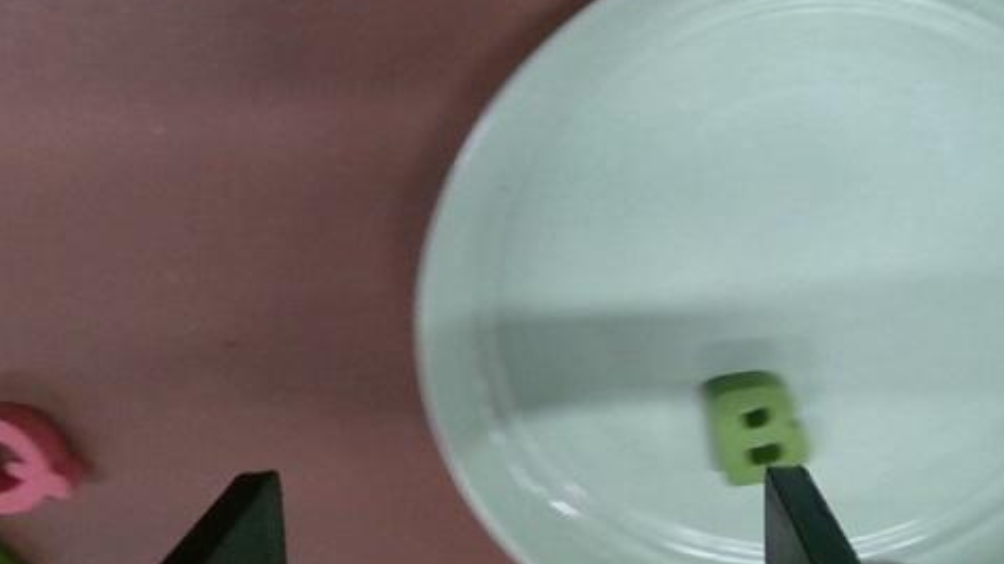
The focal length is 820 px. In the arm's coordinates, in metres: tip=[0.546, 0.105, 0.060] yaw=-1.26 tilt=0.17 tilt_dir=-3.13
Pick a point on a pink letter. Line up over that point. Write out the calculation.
Pink letter: pixel (7, 461)
Where the gripper would land: (545, 350)
Offset right in the picture ≈ -0.163 m
Offset up in the picture ≈ -0.041 m
Picture right, in the arm's axes = (cos(yaw), sin(yaw)) = (cos(-1.26), sin(-1.26)) = (0.306, -0.952)
Picture up, in the arm's axes = (-sin(yaw), cos(yaw)) = (0.952, 0.306)
Move = offset right × picture right + offset up × picture up = -0.163 × (0.306, -0.952) + (-0.041) × (0.952, 0.306) = (-0.089, 0.143) m
New position = tip + move = (0.546, 0.105) + (-0.089, 0.143) = (0.457, 0.248) m
Distance to move = √((-0.089)² + 0.143²) = 0.168 m
Already lined up (within 0.02 m)? 0.168 ≥ 0.02, so no
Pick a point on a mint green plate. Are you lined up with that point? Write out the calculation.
Mint green plate: pixel (884, 161)
Where the gripper would land: (545, 350)
Offset right in the picture ≈ 0.086 m
Offset up in the picture ≈ 0.051 m
Picture right, in the arm's axes = (cos(yaw), sin(yaw)) = (cos(-1.26), sin(-1.26)) = (0.306, -0.952)
Picture up, in the arm's axes = (-sin(yaw), cos(yaw)) = (0.952, 0.306)
Move = offset right × picture right + offset up × picture up = 0.086 × (0.306, -0.952) + 0.051 × (0.952, 0.306) = (0.075, -0.066) m
New position = tip + move = (0.546, 0.105) + (0.075, -0.066) = (0.621, 0.039) m
Distance to move = √(0.075² + (-0.066)²) = 0.100 m
Lined up (within 0.02 m)? 0.100 ≥ 0.02, so no
